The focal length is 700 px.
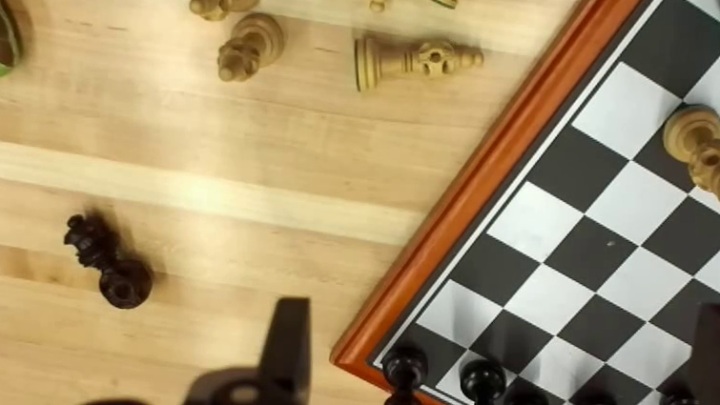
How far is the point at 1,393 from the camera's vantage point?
0.550 metres

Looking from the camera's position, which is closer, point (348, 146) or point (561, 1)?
point (561, 1)

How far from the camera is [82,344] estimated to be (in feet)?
1.690

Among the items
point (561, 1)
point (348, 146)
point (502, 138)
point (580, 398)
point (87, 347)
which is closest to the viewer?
point (561, 1)

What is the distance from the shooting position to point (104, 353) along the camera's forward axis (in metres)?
0.516

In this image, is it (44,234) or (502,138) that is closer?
(502,138)

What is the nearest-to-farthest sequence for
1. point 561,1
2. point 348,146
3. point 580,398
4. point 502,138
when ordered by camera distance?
point 561,1 < point 502,138 < point 348,146 < point 580,398

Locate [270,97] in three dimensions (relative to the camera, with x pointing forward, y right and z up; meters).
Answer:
(0.410, -0.052, 0.060)

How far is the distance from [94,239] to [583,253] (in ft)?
0.994

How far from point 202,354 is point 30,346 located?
0.134 meters

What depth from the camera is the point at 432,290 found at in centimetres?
43.4

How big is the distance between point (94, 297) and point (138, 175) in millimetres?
108

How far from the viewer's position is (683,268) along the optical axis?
403mm

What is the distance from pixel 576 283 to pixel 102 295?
0.321 meters

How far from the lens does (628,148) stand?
37.7cm

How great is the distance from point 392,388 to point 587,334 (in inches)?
5.39

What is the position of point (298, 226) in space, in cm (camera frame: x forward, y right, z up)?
(44.6, -3.9, -1.5)

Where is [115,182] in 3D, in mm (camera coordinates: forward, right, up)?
(450, -155, 12)

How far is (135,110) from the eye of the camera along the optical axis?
1.394 ft

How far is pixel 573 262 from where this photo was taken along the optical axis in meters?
0.411

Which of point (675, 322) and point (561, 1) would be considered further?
point (675, 322)

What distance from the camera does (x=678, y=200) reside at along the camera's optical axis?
38.6 centimetres

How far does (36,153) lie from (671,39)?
0.375 m
